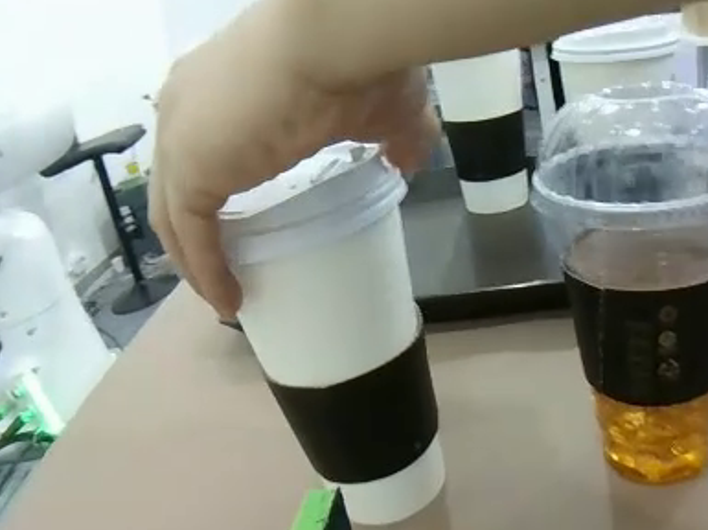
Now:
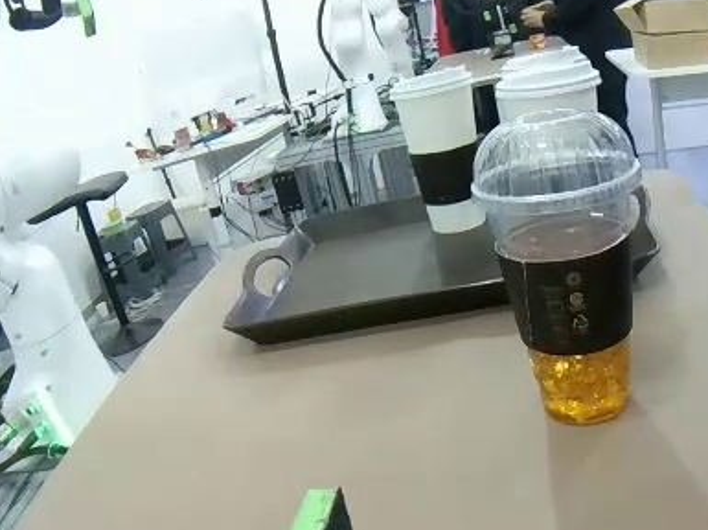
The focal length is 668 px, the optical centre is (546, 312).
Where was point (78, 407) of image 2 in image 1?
[67, 391]
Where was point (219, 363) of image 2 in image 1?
[214, 361]
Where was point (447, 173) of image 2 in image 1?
[488, 146]
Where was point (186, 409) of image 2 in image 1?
[173, 420]
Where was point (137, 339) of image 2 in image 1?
[150, 296]
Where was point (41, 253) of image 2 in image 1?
[31, 221]
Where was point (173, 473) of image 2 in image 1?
[153, 506]
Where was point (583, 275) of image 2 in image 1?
[680, 309]
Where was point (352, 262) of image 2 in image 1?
hidden
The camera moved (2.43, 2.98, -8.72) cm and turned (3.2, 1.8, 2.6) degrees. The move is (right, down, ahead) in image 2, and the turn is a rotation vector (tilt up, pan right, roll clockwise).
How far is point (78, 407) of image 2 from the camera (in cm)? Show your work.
Match in image 1: (67, 391)
Lens distortion: too large to triangulate
Depth by eye ≈ 68.5 cm
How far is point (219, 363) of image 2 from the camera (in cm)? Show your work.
Match in image 1: (214, 361)
Lens distortion: too large to triangulate
Depth by eye ≈ 54.2 cm
